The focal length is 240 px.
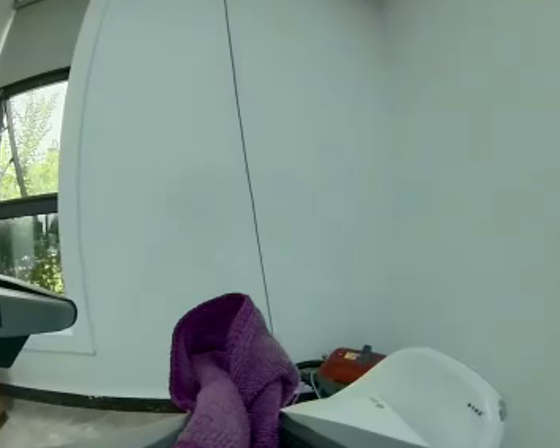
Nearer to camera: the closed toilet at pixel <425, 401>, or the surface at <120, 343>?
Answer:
The closed toilet at pixel <425, 401>.
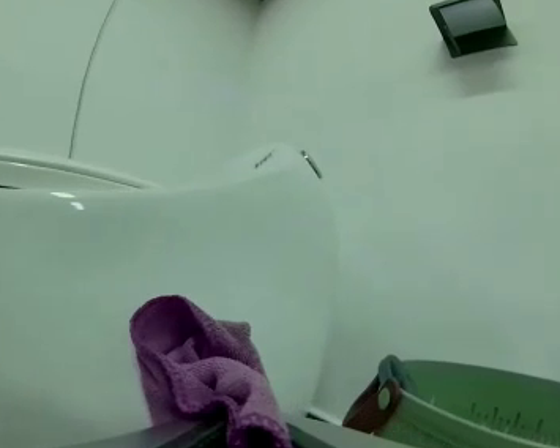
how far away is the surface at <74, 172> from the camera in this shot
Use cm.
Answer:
About 73.4 centimeters.
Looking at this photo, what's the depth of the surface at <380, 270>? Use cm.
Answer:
About 50.7 centimeters.
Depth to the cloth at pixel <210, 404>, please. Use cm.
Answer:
About 7.5 centimeters.
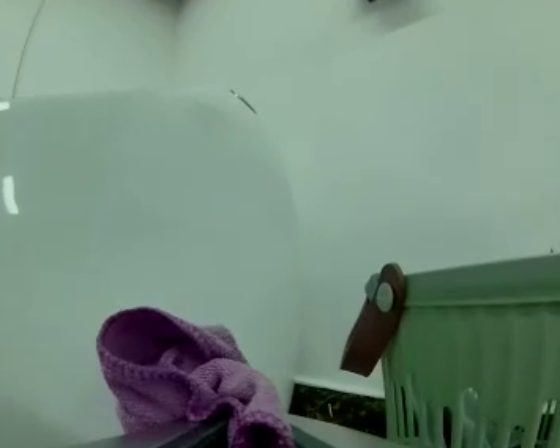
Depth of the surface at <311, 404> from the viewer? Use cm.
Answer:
About 42.8 centimeters.
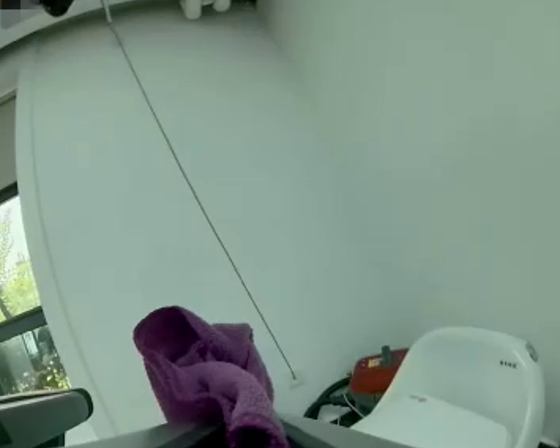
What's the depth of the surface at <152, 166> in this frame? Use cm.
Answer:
About 97.8 centimeters.
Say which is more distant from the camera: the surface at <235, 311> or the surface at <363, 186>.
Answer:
The surface at <363, 186>.
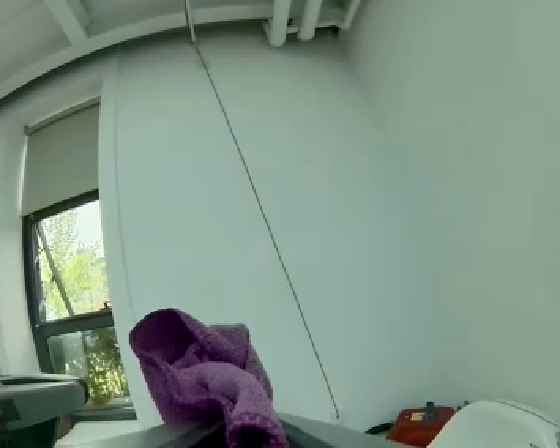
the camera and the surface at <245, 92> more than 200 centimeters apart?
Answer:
No.
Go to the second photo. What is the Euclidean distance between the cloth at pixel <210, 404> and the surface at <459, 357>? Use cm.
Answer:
About 45.8 centimeters.
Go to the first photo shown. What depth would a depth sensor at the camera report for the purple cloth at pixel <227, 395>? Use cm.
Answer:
About 7.7 centimeters.
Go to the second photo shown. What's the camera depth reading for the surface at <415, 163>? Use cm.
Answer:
About 52.6 centimeters.
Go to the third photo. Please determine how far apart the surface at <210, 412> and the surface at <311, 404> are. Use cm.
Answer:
About 48.6 centimeters.
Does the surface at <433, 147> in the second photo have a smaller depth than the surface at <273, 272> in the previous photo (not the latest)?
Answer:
Yes.
